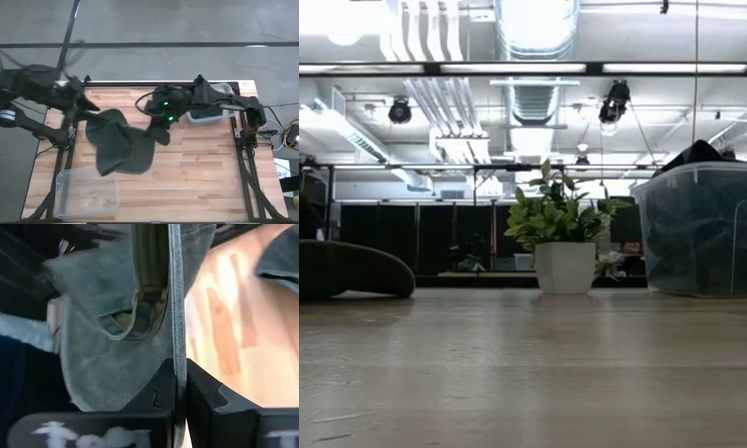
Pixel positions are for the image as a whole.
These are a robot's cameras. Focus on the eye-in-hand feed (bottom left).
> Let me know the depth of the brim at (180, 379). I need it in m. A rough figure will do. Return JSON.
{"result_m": 0.08}
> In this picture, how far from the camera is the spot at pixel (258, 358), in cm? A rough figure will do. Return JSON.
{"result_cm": 38}
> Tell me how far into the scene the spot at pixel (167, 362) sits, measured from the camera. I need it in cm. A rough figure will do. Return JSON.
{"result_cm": 10}
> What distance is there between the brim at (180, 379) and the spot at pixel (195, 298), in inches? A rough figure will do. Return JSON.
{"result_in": 18}
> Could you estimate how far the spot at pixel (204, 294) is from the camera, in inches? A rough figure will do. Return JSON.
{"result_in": 20}
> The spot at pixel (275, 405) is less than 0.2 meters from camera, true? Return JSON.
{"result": false}
